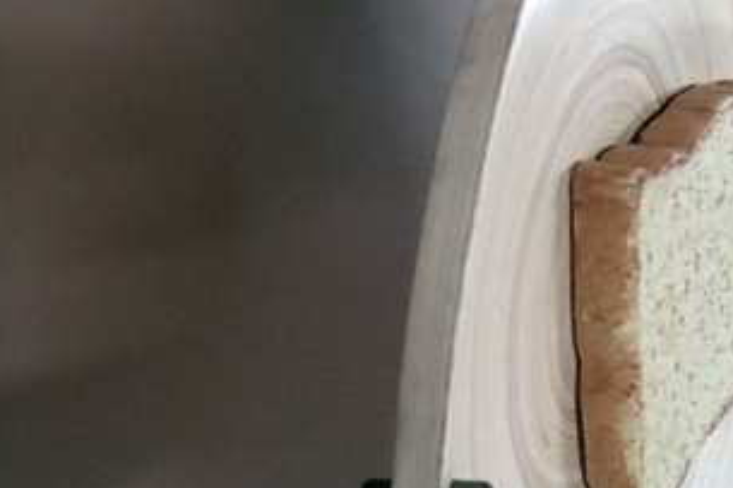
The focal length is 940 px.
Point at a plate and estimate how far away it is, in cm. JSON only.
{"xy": [525, 231], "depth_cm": 21.9}
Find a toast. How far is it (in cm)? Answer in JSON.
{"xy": [690, 308], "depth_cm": 28.1}
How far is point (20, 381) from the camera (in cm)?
22.5
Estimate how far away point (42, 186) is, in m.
0.23
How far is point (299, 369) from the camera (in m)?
0.31
